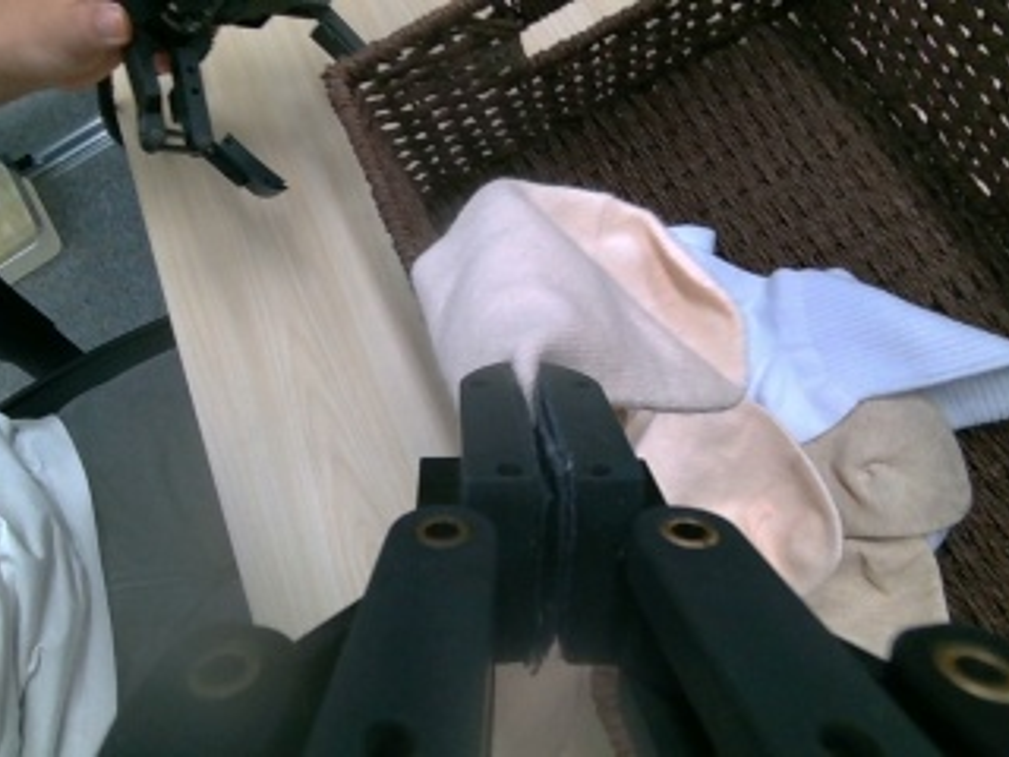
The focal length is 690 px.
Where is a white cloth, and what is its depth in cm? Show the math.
Pixel: (846, 345)
Edges: (814, 436), (876, 287)
Size in the image = √((876 − 814)² + (436 − 287)²) = 161 px
Physical size ≈ 7.3 cm
Depth = focal length × physical size ÷ size in the image = 690 × 7.3 ÷ 161 = 31.3 cm
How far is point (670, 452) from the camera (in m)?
0.288
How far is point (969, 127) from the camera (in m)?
0.321
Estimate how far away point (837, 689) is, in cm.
5.1
